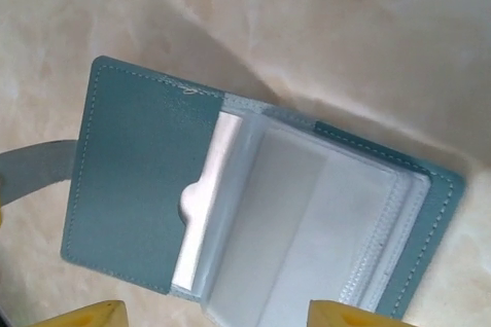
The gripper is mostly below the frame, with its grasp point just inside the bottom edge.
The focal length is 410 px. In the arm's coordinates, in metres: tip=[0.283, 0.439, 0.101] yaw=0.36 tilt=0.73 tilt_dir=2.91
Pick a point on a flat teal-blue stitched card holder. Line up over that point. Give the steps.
Flat teal-blue stitched card holder: at (143, 183)
Spot straight below the gripper: (333, 249)
Gap right in the picture ≈ -0.080 m
Gap up in the picture ≈ 0.022 m
Picture right, in the arm's axes = (cos(yaw), sin(yaw)) = (cos(0.36), sin(0.36)) = (0.936, 0.352)
Picture up, in the arm's axes = (-sin(yaw), cos(yaw)) = (-0.352, 0.936)
Move = gap right × picture right + gap up × picture up = -0.080 × (0.936, 0.352) + 0.022 × (-0.352, 0.936) = (-0.083, -0.008) m
New position = tip + move = (0.283, 0.439) + (-0.083, -0.008) = (0.200, 0.431) m
Length of the move = √((-0.083)² + (-0.008)²) = 0.083 m
Lined up before moving (within 0.02 m)? 0.083 ≥ 0.02, so no
